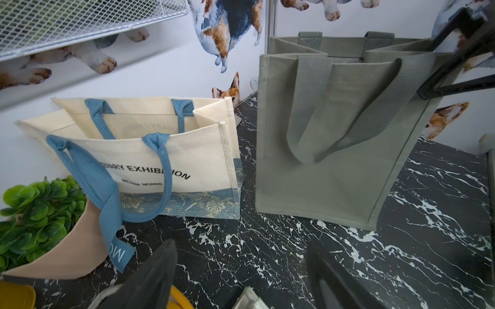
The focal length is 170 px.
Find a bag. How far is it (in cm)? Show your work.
Pixel: (344, 116)
Endpoints: (257, 111), (417, 137)
Apparent span = sqrt((417 - 257)^2 + (137 - 111)^2) = 162 px
Actual span: about 23.2 cm
Distance = focal length * actual span / apparent span = 170 * 23.2 / 162 = 24.3 cm
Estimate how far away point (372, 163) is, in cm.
28.1
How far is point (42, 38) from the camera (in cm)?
21.5
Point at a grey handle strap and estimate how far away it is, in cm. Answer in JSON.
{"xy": [377, 116], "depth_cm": 23.2}
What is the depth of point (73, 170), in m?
0.265
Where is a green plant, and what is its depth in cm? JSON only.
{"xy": [45, 210], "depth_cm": 25.9}
